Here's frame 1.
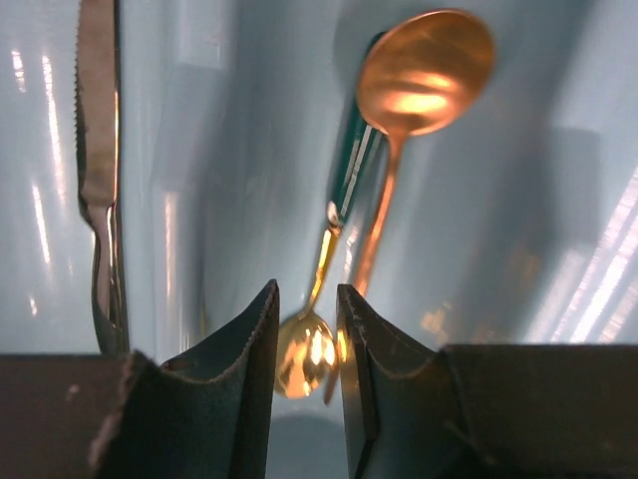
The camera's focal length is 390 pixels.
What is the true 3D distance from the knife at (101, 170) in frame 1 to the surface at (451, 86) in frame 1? 15.5 centimetres.
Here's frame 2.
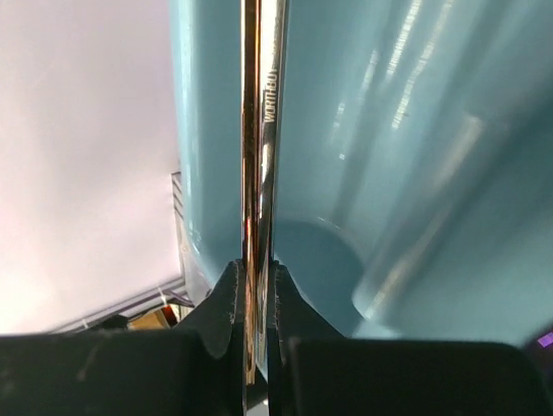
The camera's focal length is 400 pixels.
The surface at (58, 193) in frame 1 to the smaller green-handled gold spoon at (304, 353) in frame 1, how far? 14.3 centimetres.
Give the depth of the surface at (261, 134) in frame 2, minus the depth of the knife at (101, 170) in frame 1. -7.7 centimetres.
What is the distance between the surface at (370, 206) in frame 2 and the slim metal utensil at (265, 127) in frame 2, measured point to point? 14.4 centimetres.
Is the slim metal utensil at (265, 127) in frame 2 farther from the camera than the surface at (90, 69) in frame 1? No.
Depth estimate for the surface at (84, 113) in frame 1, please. 16.7 centimetres.
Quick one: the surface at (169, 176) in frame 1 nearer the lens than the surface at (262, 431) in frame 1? No.
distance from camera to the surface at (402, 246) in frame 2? 21.8 centimetres.
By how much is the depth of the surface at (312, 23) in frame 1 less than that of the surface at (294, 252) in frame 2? 12.2 centimetres.
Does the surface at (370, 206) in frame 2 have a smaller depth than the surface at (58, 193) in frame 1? No.
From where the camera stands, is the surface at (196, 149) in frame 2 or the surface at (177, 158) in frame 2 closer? The surface at (196, 149) in frame 2.
